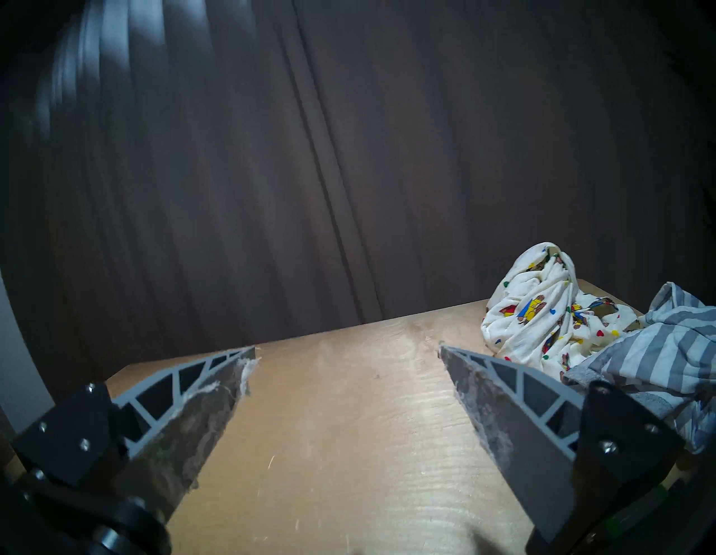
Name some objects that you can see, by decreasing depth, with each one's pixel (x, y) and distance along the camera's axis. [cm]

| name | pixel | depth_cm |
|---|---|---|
| dark gray curtain | [186, 177] | 103.5 |
| white patterned cloth | [538, 316] | 30.1 |

